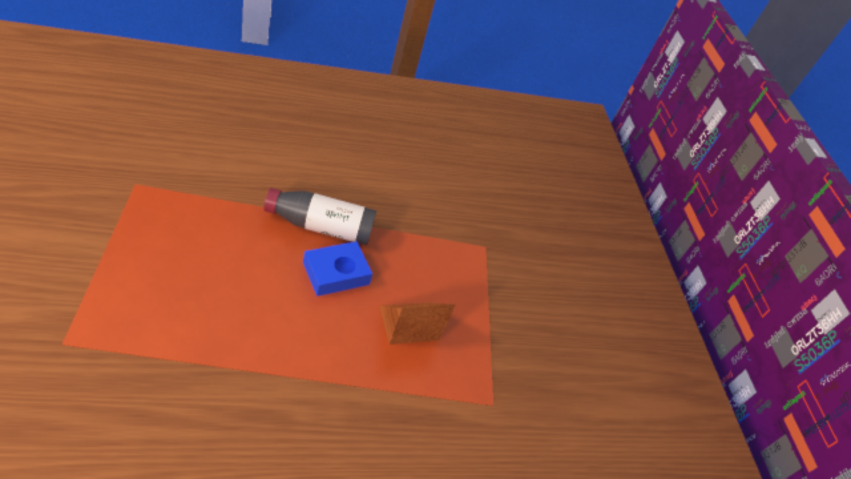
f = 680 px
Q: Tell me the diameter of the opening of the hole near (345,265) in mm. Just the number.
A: 26
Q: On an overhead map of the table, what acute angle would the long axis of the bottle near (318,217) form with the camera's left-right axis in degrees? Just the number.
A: 9
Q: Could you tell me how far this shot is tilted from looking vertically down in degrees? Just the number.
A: 44
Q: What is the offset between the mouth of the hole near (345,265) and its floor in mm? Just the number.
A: 11
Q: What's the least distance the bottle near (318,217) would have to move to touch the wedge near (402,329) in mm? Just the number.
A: 82
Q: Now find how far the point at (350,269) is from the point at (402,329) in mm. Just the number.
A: 108
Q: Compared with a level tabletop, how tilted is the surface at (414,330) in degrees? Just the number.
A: 90
